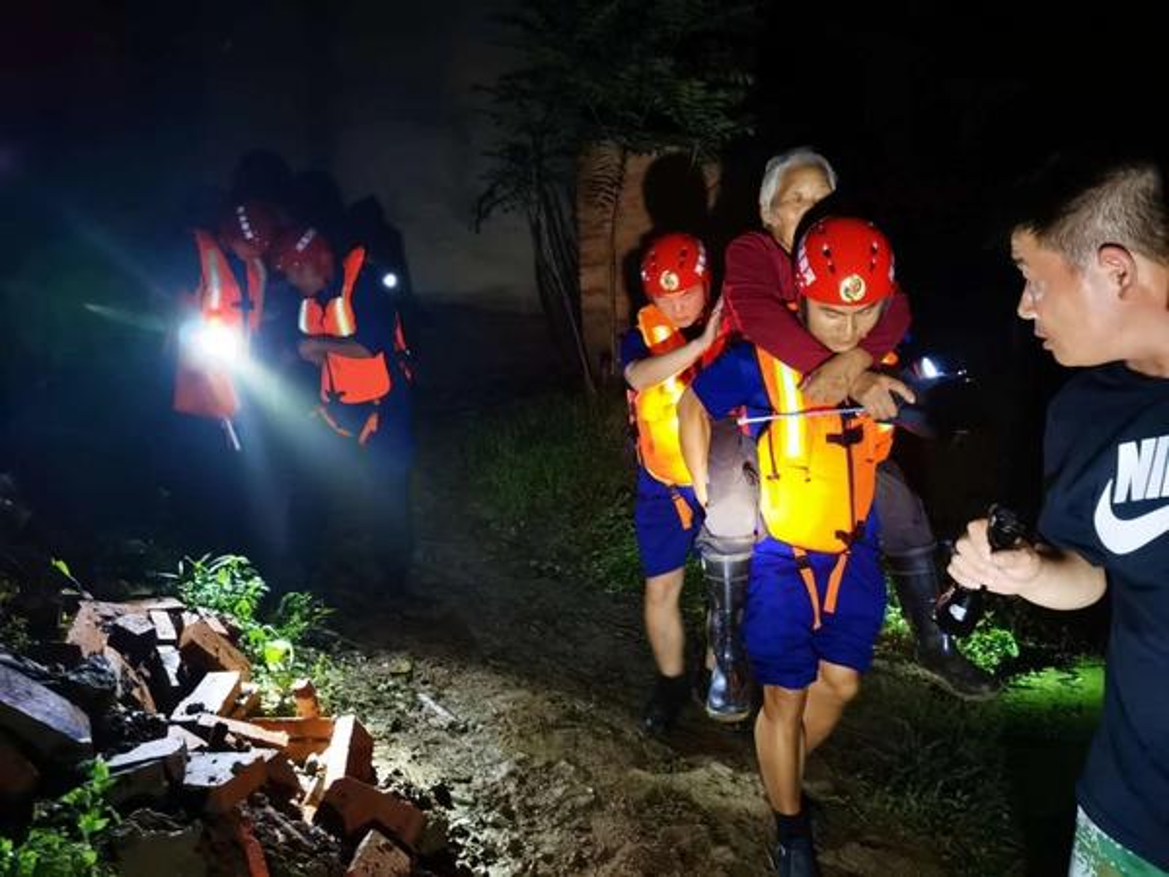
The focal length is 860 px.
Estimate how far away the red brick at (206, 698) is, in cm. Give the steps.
Edge pixels: (171, 718), (239, 672)
Physical size ~ 35.4 cm
Apparent size = sqrt((239 - 171)**2 + (718 - 672)**2) = 82 px
Depth = focal length * physical size / apparent size = 860 * 35.4 / 82 = 371.3 cm
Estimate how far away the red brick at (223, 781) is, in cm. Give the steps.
Edge pixels: (182, 779), (267, 779)
Physical size ~ 30.0 cm
Apparent size = 267 - 182 = 85 px
Depth = focal length * physical size / apparent size = 860 * 30.0 / 85 = 303.5 cm
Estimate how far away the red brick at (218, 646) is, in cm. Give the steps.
Edge pixels: (181, 633), (249, 679)
Physical size ~ 39.5 cm
Apparent size = sqrt((249 - 181)**2 + (679 - 633)**2) = 82 px
Depth = focal length * physical size / apparent size = 860 * 39.5 / 82 = 414.3 cm
